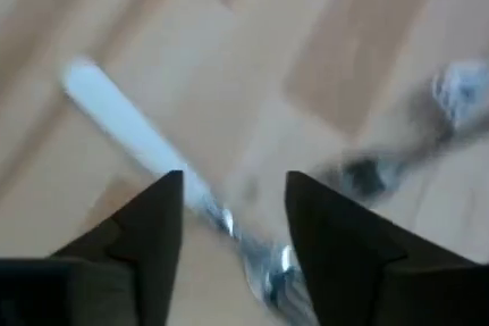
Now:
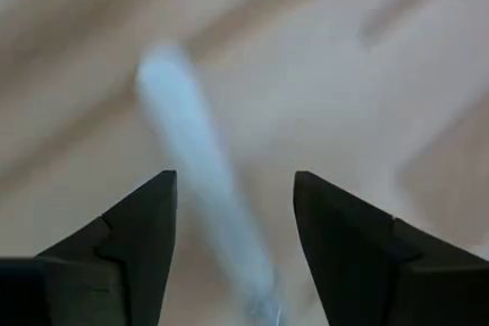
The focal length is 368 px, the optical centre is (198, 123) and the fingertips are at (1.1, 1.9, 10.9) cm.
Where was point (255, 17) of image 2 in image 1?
[136, 16]
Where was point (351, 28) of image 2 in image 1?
out of view
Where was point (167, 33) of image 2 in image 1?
[75, 49]
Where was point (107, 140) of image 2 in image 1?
[62, 139]
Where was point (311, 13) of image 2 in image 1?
out of view
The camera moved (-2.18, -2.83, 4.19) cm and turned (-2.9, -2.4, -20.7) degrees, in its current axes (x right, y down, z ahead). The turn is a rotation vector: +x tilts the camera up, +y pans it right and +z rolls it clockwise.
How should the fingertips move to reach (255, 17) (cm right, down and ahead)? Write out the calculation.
Match in image 1: (136, 16)
Lens distortion: small
Without the rotation = (136, 16) rotated by (2.9, 2.4, 20.7) degrees = (196, -16)
Disparity in x = 196 - 255 = -59 px
Pixels from centre = 196 - 198 = -2 px
Depth = (focal length * move right - pixels from centre * move ahead) / disparity = (368 * (-2.18) - (-2) * 4.19) / (-59) = (-802.24 - (-8.38)) / (-59) = -793.86 / (-59) = 13.5 cm
Right of the camera = (x - centre x) * depth / focal length = (255 - 198) * 13.5 / 368 = 2.1 cm
Down from the camera = (y - centre y) * depth / focal length = (17 - 123) * 13.5 / 368 = -3.9 cm
Offset = (right, down, depth) - fingertips = (2.1, -3.9, 13.5) - (1.1, 1.9, 10.9) = (1.0, -5.8, 2.6) cm
Would closing now pinch that exact spot? no
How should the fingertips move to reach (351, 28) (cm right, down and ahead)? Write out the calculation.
Match in image 1: out of view, so can't triangulate
Depth by eye ~ 14.3 cm
Right of the camera = (x - centre x) * depth / focal length = (351 - 198) * 14.3 / 368 = 5.9 cm
Down from the camera = (y - centre y) * depth / focal length = (28 - 123) * 14.3 / 368 = -3.7 cm
Offset = (right, down, depth) - fingertips = (5.9, -3.7, 14.3) - (1.1, 1.9, 10.9) = (4.8, -5.6, 3.4) cm
Would closing now pinch that exact spot? no
